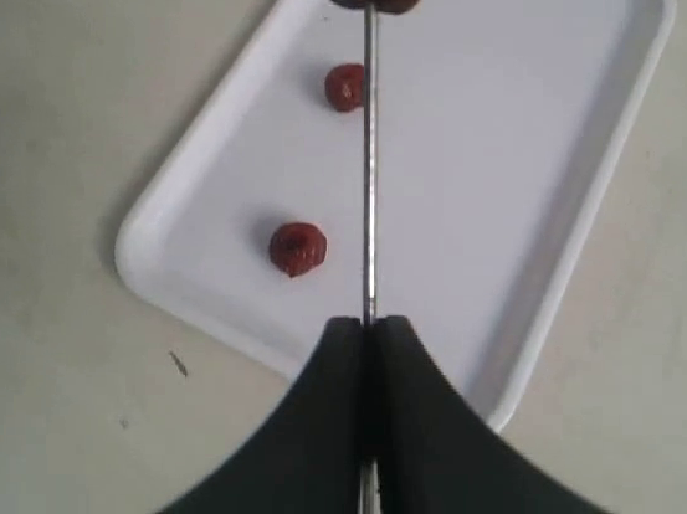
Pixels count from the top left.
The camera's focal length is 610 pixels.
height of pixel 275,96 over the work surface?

0.000 m.

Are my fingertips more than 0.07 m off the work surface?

Yes.

